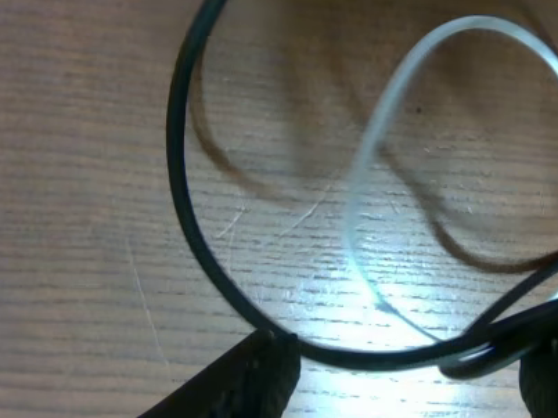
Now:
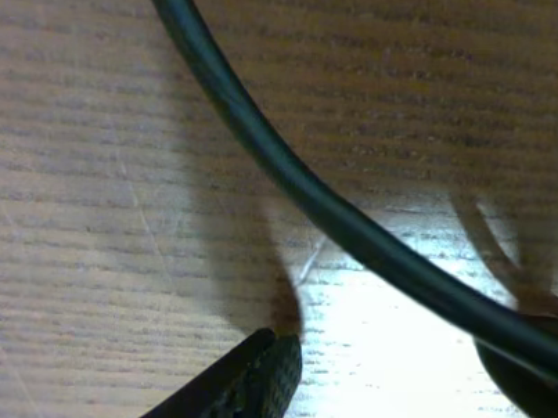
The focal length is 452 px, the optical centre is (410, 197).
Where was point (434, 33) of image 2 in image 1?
[396, 51]
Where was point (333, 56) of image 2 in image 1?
[343, 63]
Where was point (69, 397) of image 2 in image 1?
[166, 290]
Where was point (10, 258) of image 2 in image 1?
[147, 186]
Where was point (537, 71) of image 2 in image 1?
[453, 70]
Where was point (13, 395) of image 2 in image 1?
[130, 288]
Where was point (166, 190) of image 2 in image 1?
[246, 141]
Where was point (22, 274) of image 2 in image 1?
[152, 197]
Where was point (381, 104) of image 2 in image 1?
[369, 89]
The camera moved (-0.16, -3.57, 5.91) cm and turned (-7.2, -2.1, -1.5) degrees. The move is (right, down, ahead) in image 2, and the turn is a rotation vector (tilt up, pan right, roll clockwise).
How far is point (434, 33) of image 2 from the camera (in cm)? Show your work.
Same point in image 1: (396, 51)
Lens distortion: small
Corrected for the turn = (396, 51) rotated by (7.2, 2.1, 1.5) degrees = (417, -15)
Shift in y = -15 - 33 = -48 px
Pixels from centre = -15 - 197 = -212 px
Depth = (focal length * move down - pixels from centre * move ahead) / shift = (452 * (-3.57) - (-212) * 5.91) / (-48) = (-1613.64 - (-1252.92)) / (-48) = -360.72 / (-48) = 7.5 cm
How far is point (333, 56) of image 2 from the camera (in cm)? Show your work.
Same point in image 1: (343, 63)
Lens distortion: small
Corrected for the turn = (343, 63) rotated by (7.2, 2.1, 1.5) degrees = (362, -2)
Shift in y = -2 - 56 = -58 px
Pixels from centre = -2 - 197 = -199 px
Depth = (focal length * move down - pixels from centre * move ahead) / shift = (452 * (-3.57) - (-199) * 5.91) / (-58) = (-1613.64 - (-1176.09)) / (-58) = -437.55 / (-58) = 7.5 cm
